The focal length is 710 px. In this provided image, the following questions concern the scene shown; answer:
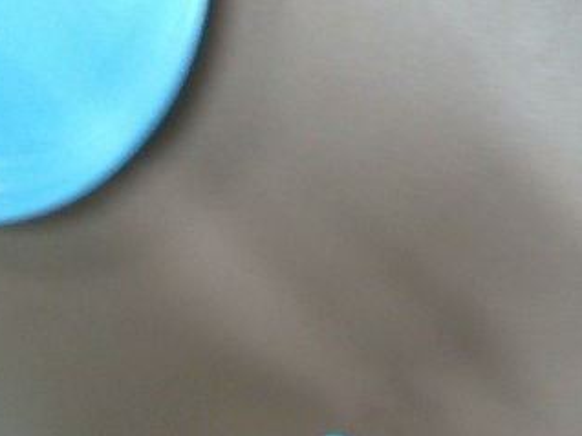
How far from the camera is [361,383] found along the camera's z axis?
269 millimetres

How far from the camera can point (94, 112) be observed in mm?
265

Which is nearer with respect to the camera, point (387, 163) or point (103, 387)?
point (387, 163)

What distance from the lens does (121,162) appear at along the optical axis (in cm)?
25.3

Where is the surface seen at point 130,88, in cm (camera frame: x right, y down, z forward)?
(-5.6, -4.5, 25.7)

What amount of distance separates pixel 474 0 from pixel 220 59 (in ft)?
0.304

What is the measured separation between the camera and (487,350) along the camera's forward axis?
256 mm

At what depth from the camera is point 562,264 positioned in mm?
245

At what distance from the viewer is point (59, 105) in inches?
10.74

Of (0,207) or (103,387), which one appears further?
(103,387)

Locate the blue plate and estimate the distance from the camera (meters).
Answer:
[44, 68], 0.273 meters

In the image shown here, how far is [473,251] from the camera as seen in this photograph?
9.91 inches

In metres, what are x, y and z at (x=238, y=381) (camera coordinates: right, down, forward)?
(-0.020, 0.065, 0.281)

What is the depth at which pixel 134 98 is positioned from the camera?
10.04 inches

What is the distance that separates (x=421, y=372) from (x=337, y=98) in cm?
10.7

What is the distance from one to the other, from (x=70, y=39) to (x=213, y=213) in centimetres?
8.1

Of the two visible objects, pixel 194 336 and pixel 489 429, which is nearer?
pixel 489 429

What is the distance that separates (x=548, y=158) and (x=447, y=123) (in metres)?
0.037
